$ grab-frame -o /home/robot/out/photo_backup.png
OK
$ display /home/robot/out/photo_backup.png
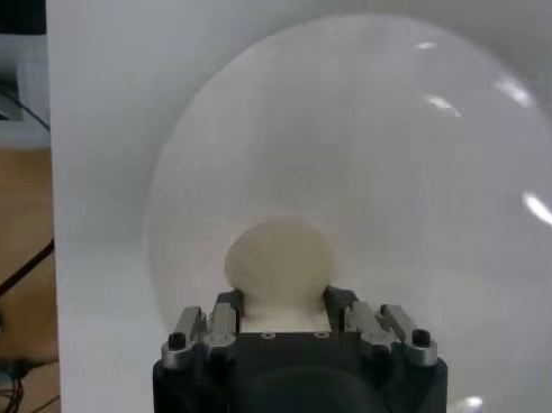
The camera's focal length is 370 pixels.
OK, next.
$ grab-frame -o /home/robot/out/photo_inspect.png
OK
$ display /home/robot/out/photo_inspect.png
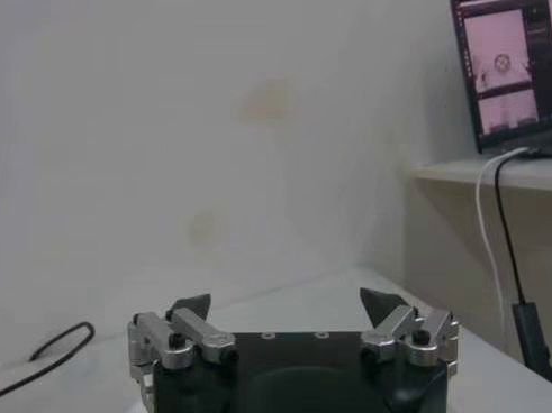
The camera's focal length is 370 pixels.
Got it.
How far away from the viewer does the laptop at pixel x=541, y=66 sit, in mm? 631
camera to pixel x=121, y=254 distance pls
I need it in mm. 611
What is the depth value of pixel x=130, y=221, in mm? 610
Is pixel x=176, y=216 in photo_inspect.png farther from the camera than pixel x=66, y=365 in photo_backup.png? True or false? true
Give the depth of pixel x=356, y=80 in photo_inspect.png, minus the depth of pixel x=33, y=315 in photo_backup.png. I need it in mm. -319
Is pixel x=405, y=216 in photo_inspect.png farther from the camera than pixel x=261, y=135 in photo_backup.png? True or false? true
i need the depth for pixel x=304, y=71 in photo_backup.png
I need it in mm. 260
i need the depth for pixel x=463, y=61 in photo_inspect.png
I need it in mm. 605
